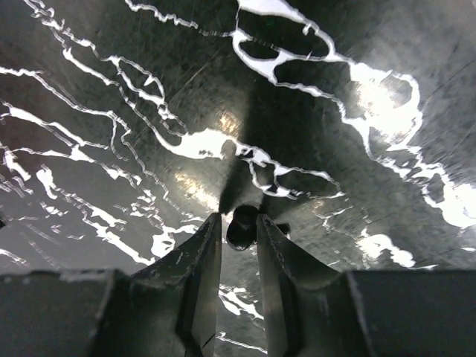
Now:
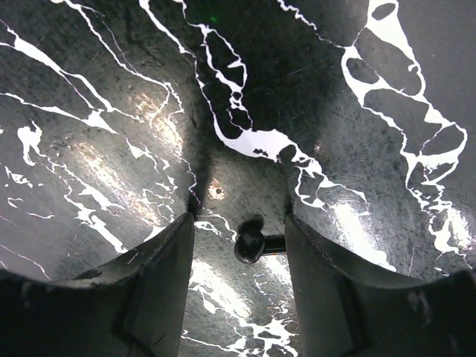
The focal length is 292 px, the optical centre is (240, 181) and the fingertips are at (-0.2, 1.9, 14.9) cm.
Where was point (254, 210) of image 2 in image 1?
[226, 208]
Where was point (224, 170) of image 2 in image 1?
[183, 176]
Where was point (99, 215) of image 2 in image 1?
[112, 231]
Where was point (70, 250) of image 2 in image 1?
[104, 263]
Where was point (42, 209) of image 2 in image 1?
[74, 232]
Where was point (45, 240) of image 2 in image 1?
[86, 257]
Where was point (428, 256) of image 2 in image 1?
[444, 234]
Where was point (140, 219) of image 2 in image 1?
[141, 230]
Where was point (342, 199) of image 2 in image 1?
[306, 183]
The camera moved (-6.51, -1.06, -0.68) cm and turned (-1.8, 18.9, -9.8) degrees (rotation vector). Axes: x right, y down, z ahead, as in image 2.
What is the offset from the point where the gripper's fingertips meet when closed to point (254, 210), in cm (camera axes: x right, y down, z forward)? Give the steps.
Match in image 1: (226, 208)
Lens distortion: small
Corrected for the turn = (226, 208) rotated by (1.8, -18.9, 9.8) degrees = (121, 189)
Parallax in x = 121 − 254 = -133 px
Pixels from centre = 121 − 240 = -119 px
Depth = (focal length × move right − pixels from centre × move ahead) / parallax = (292 × (-6.51) − (-119) × (-0.68)) / (-133) = (-1900.92 − 80.92) / (-133) = -1981.84 / (-133) = 14.9 cm
Right of the camera = (x − centre x) × depth / focal length = (254 − 240) × 14.9 / 292 = 0.7 cm
Down from the camera = (y − centre y) × depth / focal length = (210 − 181) × 14.9 / 292 = 1.5 cm
Offset = (right, down, depth) − fingertips = (0.7, 1.5, 14.9) − (-0.2, 1.9, 14.9) = (0.9, -0.4, 0.0) cm
Between the fingers? yes
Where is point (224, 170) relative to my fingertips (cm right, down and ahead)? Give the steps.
Match in image 1: (183, 176)
Lens distortion: small
Corrected for the turn = (183, 176) rotated by (1.8, -18.9, 9.8) degrees = (75, 146)
Parallax in x = 75 − 224 = -149 px
Pixels from centre = 75 − 240 = -165 px
Depth = (focal length × move right − pixels from centre × move ahead) / parallax = (292 × (-6.51) − (-165) × (-0.68)) / (-149) = (-1900.92 − 112.2) / (-149) = -2013.12 / (-149) = 13.5 cm
Right of the camera = (x − centre x) × depth / focal length = (224 − 240) × 13.5 / 292 = -0.7 cm
Down from the camera = (y − centre y) × depth / focal length = (170 − 181) × 13.5 / 292 = -0.5 cm
Offset = (right, down, depth) − fingertips = (-0.7, -0.5, 13.5) − (-0.2, 1.9, 14.9) = (-0.5, -2.4, -1.4) cm
Between the fingers? no
